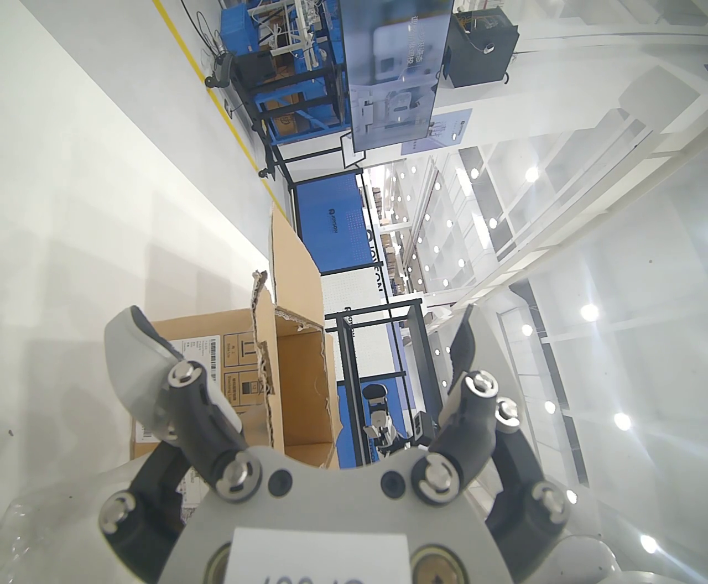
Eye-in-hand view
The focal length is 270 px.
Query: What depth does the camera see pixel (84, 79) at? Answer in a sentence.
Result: From the look of it, pixel (84, 79) is 0.8 feet from the camera.
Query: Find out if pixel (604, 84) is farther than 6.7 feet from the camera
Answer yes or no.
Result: yes
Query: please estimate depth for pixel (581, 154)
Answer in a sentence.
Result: The depth at pixel (581, 154) is 14.0 feet.
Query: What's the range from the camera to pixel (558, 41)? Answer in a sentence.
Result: Pixel (558, 41) sits 9.5 feet from the camera.
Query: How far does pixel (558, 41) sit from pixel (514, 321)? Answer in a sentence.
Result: A string stretched from pixel (514, 321) to pixel (558, 41) would measure 15.0 feet.
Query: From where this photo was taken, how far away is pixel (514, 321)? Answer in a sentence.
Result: The range from the camera to pixel (514, 321) is 17.9 feet.
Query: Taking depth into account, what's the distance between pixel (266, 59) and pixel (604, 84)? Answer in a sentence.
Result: The Euclidean distance from pixel (266, 59) to pixel (604, 84) measures 13.5 feet.
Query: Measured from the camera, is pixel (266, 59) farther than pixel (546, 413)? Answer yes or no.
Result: no
